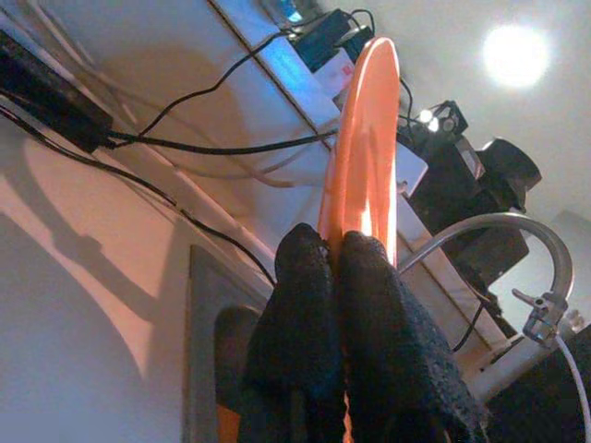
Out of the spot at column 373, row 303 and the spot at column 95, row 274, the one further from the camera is the spot at column 95, row 274.
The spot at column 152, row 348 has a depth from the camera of 26.0 centimetres.
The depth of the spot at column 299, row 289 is 6.9 centimetres.
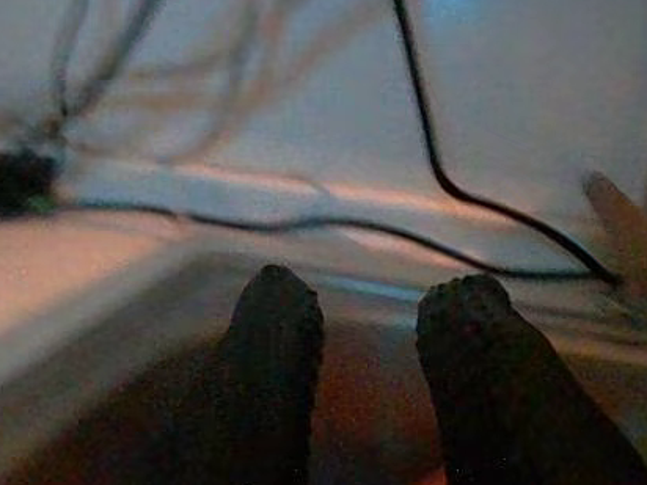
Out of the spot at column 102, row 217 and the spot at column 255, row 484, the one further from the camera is the spot at column 102, row 217.
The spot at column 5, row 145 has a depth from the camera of 45.4 centimetres.
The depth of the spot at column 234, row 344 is 8.3 centimetres.
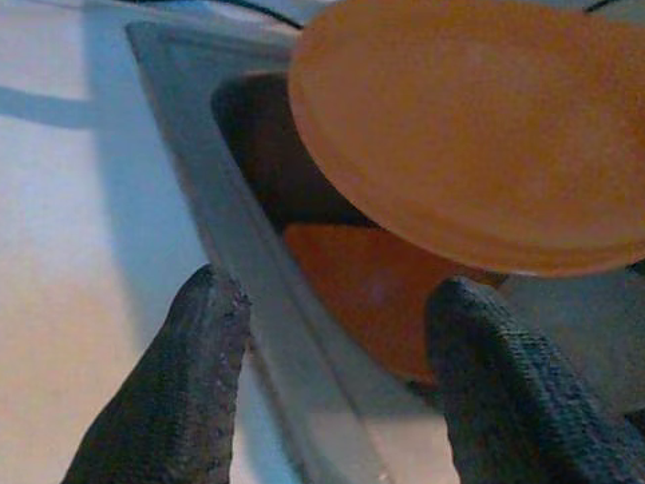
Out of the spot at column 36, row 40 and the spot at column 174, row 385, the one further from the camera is the spot at column 36, row 40.
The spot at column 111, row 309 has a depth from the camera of 16.4 centimetres.
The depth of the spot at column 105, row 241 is 18.7 centimetres.
